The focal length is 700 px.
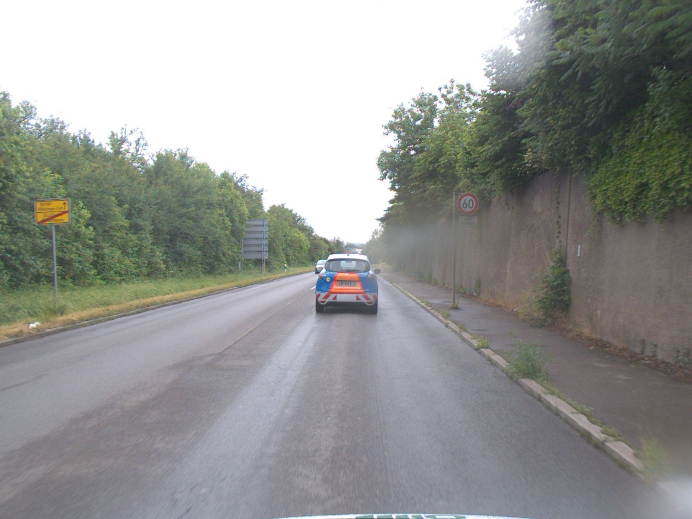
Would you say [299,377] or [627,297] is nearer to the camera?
[299,377]

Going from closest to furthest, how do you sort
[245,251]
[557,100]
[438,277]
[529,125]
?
[557,100]
[529,125]
[438,277]
[245,251]

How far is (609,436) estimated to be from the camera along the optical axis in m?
5.73

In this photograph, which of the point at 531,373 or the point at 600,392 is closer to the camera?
the point at 600,392

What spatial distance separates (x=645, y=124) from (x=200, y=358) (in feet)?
24.1

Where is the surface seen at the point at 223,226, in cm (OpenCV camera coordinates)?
(-936, -239, 5383)

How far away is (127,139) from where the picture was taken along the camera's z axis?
46941mm

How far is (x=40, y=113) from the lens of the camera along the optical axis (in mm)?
33455

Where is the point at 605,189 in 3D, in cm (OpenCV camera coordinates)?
(438, -113, 1162)

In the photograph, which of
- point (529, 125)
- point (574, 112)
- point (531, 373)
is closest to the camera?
point (531, 373)

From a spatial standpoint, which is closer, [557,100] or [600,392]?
[600,392]

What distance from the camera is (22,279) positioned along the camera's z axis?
2277 cm

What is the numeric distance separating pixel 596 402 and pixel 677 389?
1.21 metres

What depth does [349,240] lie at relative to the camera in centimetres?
1800

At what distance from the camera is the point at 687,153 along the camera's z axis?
8484mm

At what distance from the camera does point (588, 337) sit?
12.1 metres

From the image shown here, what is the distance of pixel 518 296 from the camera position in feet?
60.8

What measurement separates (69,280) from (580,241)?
1902 centimetres

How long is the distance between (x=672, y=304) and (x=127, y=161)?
40795mm

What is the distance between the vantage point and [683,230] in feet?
30.6

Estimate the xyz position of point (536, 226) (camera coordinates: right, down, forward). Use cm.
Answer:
(476, -78, 1734)

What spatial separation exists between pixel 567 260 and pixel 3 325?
1259 centimetres

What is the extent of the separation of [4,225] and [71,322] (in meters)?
7.04
